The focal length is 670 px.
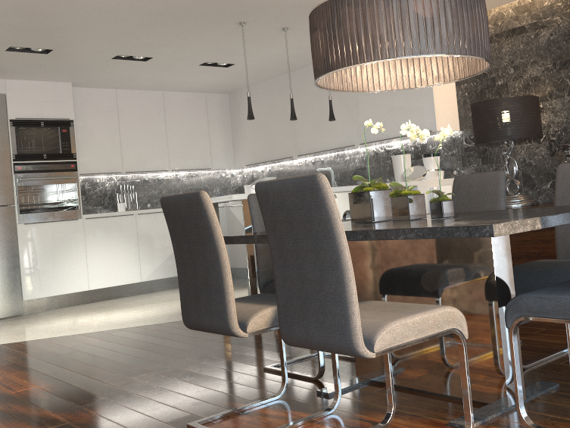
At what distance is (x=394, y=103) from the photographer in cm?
672

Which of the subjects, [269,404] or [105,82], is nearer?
[269,404]

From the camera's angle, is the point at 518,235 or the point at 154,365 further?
the point at 518,235

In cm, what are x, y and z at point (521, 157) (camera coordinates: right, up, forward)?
(218, 52, 594)

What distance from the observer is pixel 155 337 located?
5126 mm

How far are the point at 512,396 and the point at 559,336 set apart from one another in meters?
1.26

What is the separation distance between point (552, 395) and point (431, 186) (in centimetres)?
368

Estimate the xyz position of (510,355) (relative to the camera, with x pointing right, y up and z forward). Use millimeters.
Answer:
(889, -560, 2579)

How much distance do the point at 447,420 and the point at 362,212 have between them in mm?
1029

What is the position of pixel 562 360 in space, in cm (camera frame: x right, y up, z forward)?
(135, -72, 316)

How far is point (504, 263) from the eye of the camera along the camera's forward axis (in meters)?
2.59

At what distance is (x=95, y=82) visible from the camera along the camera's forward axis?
784 centimetres

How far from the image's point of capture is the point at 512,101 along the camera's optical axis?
5377mm

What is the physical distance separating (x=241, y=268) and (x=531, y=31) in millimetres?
4695

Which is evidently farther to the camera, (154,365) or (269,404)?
(154,365)

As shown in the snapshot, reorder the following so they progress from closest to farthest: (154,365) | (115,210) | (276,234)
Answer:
(276,234), (154,365), (115,210)

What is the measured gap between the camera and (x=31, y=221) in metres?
7.46

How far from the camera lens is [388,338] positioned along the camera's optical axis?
204 cm

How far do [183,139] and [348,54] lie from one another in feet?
20.9

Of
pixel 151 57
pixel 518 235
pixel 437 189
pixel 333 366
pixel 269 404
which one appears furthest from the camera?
pixel 151 57

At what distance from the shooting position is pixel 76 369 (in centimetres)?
431

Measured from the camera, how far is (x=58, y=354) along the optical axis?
192 inches

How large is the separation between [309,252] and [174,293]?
237 inches
